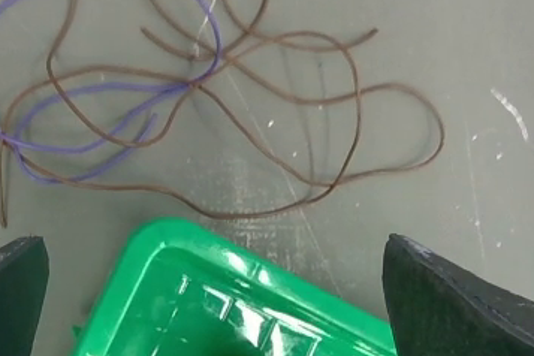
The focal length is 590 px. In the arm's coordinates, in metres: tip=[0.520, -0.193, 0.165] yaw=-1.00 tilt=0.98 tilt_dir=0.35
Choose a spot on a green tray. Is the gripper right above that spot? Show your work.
Green tray: pixel (193, 310)
Going straight down, the gripper lands at: (147, 240)
Offset right in the picture: about 0.036 m
Offset up in the picture: about -0.037 m
Picture right, in the arm's axes = (cos(yaw), sin(yaw)) = (cos(-1.00), sin(-1.00)) = (0.540, -0.841)
Picture up, in the arm's axes = (-sin(yaw), cos(yaw)) = (0.841, 0.540)
Move = offset right * picture right + offset up * picture up = 0.036 * (0.540, -0.841) + (-0.037) * (0.841, 0.540) = (-0.012, -0.050) m
Target = tip + move = (0.520, -0.193) + (-0.012, -0.050) = (0.508, -0.243) m
Length of the move = sqrt((-0.012)^2 + (-0.050)^2) = 0.051 m
Lined up (within 0.02 m)? 0.051 >= 0.02, so no
